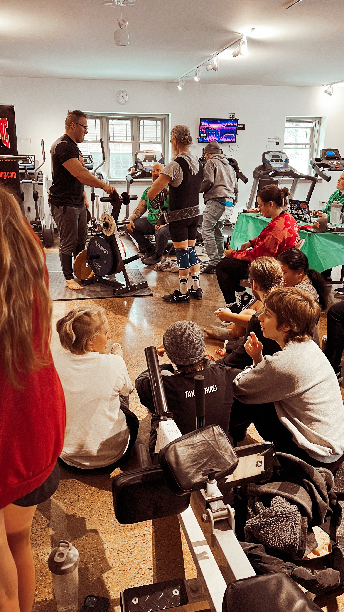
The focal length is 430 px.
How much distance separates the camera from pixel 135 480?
2.55 ft

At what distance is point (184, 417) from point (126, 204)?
11.4 ft

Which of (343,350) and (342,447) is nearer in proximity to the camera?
(342,447)

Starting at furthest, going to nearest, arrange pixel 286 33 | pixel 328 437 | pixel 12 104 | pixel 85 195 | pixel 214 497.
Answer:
pixel 12 104 > pixel 286 33 > pixel 85 195 > pixel 328 437 > pixel 214 497

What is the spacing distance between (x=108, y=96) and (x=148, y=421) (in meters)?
8.47

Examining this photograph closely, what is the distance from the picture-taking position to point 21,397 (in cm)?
83

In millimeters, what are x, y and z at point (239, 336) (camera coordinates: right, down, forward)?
(517, 233, 3320)

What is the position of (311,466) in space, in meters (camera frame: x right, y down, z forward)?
(0.43, 0.50, 1.35)

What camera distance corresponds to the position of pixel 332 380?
159cm

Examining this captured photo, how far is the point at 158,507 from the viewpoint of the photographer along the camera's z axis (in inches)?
32.3

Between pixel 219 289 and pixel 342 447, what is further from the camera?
pixel 219 289

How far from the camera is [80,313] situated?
186 centimetres

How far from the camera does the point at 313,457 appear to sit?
4.96ft

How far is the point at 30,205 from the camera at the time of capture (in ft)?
29.3

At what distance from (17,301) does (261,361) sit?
117 cm

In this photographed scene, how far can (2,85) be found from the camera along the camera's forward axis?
8508 mm

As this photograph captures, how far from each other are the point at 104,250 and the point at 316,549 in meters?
3.77

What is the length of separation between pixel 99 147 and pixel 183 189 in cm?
634

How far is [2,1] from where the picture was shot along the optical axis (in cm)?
448

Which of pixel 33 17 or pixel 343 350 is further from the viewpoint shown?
pixel 33 17

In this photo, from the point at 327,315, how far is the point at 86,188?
7.87m

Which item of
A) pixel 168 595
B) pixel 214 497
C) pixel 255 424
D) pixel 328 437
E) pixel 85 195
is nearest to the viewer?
pixel 214 497

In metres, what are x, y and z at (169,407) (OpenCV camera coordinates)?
(-0.01, 0.39, 1.66)
